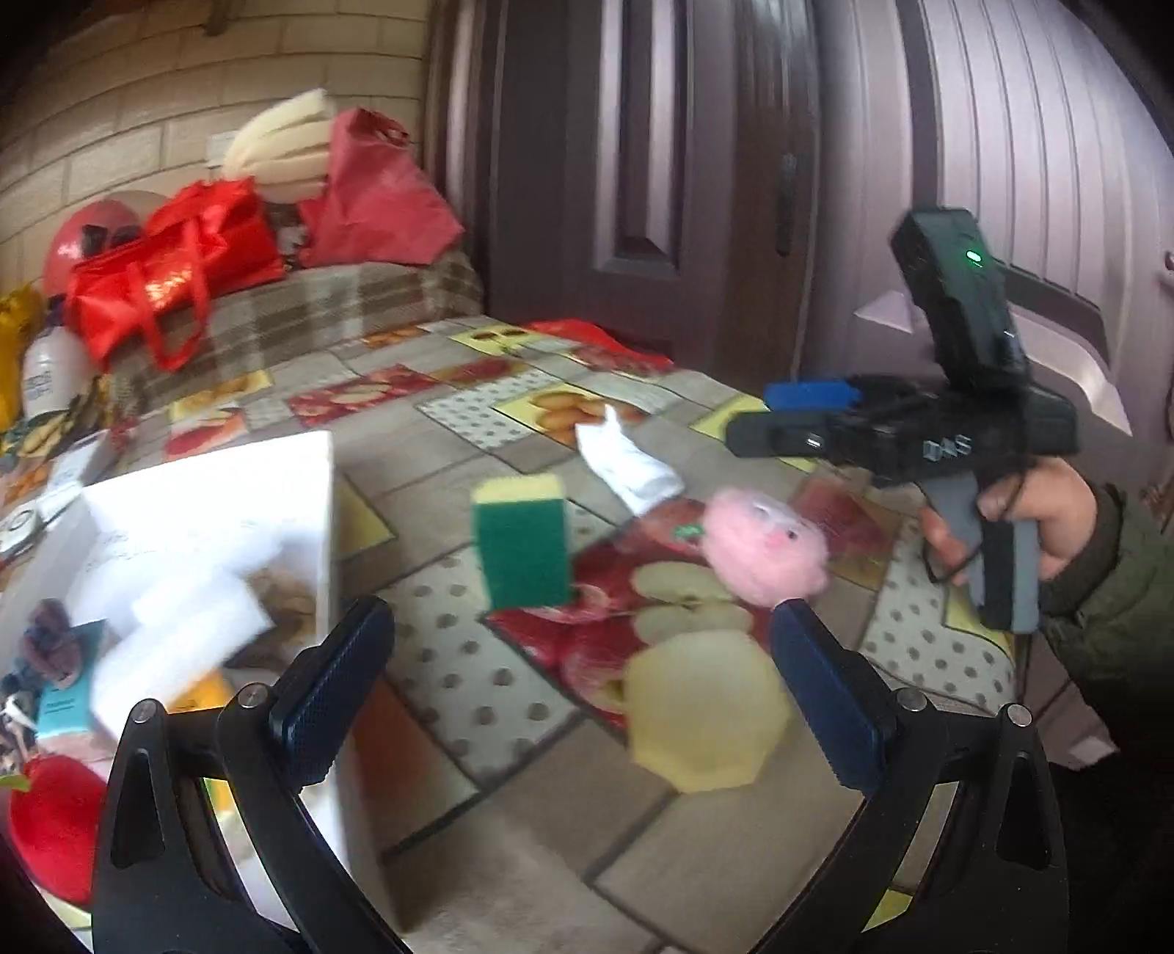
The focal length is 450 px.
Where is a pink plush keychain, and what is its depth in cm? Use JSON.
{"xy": [760, 548], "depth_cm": 20.4}
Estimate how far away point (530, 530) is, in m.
0.19
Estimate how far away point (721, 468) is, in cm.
34.0
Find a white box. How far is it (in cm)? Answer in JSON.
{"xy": [246, 505], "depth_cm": 25.8}
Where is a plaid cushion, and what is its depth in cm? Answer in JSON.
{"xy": [263, 326], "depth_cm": 58.8}
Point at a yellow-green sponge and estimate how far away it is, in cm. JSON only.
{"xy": [519, 514], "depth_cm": 19.0}
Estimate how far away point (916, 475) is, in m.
0.12
